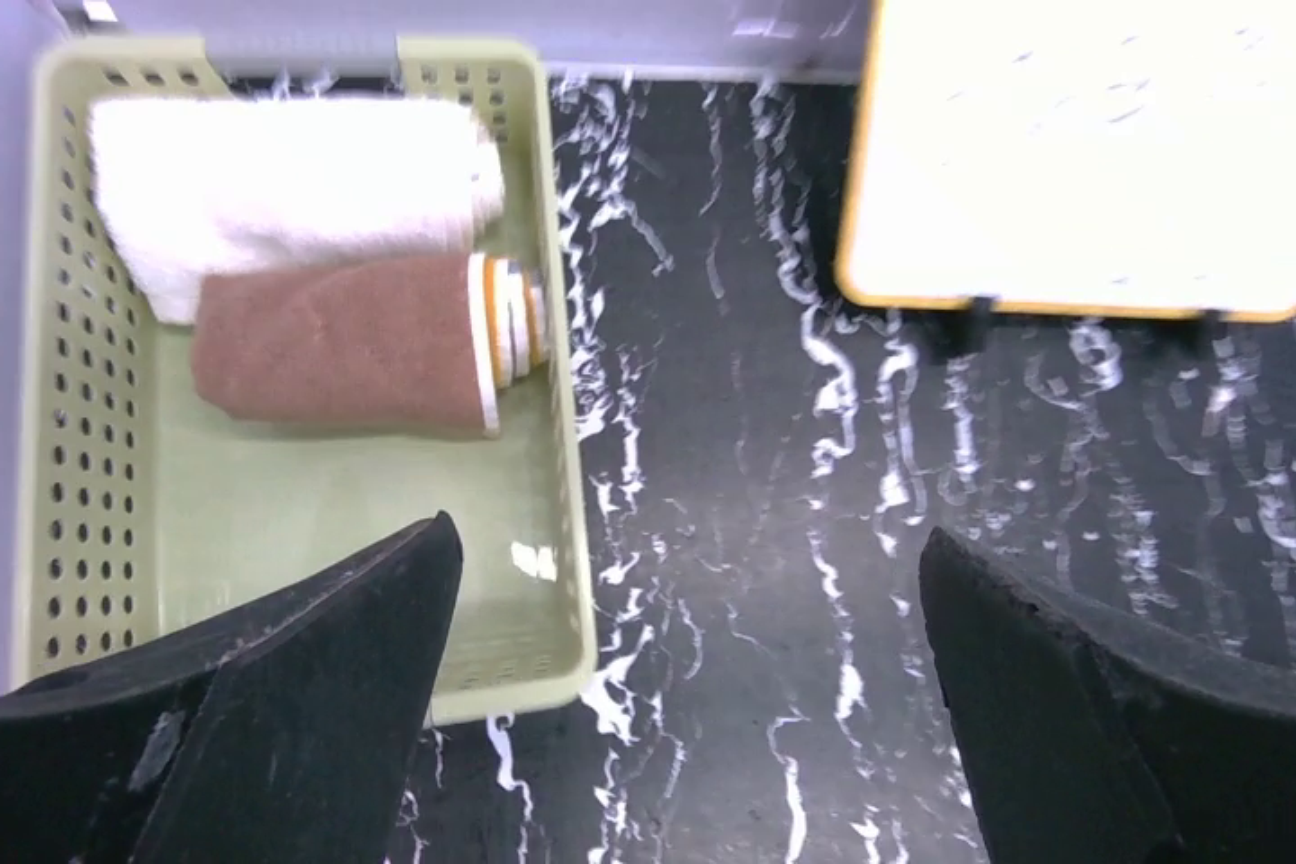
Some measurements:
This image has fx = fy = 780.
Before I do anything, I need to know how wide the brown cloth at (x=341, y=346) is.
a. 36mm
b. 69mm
b. 69mm
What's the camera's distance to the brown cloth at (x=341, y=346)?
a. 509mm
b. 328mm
b. 328mm
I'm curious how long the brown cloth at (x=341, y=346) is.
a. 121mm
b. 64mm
a. 121mm
